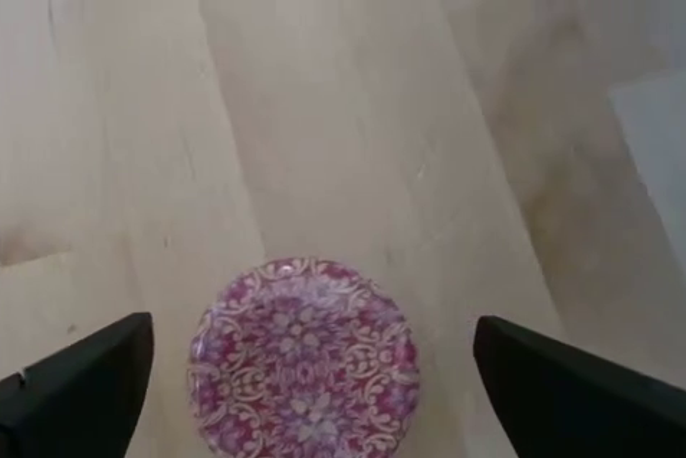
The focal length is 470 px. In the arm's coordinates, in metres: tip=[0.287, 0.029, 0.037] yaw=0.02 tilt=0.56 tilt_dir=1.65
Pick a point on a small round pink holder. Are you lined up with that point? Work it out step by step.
Small round pink holder: pixel (305, 378)
Going straight down, the gripper lands at: (316, 338)
Error right in the picture ≈ -0.003 m
Error up in the picture ≈ -0.010 m
Picture right, in the arm's axes = (cos(yaw), sin(yaw)) = (cos(0.02), sin(0.02)) = (1.000, 0.020)
Picture up, in the arm's axes = (-sin(yaw), cos(yaw)) = (-0.020, 1.000)
Move = error right · picture right + error up · picture up = -0.003 · (1.000, 0.020) + (-0.010) · (-0.020, 1.000) = (-0.003, -0.010) m
Goal = tip + move = (0.287, 0.029) + (-0.003, -0.010) = (0.284, 0.019) m
Length of the move = √((-0.003)² + (-0.010)²) = 0.010 m
Lined up (within 0.02 m)? 0.010 < 0.02, so yes
